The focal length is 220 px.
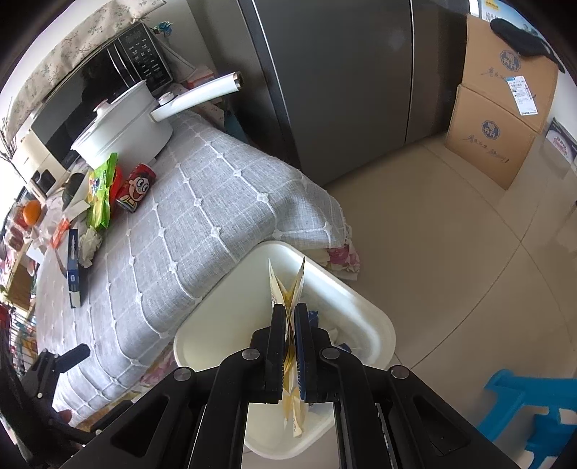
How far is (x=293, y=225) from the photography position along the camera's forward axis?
0.953 feet

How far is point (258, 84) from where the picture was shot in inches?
16.00

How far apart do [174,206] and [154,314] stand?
0.17 m

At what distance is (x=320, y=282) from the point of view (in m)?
0.28

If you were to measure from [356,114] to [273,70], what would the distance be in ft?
0.81

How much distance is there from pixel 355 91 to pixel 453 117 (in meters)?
0.49

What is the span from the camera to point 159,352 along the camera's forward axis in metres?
0.26

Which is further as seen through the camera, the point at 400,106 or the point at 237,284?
the point at 400,106

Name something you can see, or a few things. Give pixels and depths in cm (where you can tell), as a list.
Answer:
- dark fridge (343,90): 38.7 cm
- bin (231,307): 31.6 cm
- microwave (90,90)
- wrapper (289,289)

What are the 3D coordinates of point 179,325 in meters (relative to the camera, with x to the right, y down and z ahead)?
(-0.148, 0.096, 0.262)

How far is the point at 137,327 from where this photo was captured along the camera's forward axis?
0.23m

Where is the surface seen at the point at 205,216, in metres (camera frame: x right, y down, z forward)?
(-0.112, -0.050, 0.277)

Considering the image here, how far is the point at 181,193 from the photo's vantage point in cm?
31.8

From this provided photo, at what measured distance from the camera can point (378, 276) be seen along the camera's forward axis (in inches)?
20.08

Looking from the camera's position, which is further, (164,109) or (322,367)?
(164,109)

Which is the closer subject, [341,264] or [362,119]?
[341,264]

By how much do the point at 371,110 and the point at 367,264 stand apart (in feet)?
1.33

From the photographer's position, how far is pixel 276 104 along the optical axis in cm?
40.5
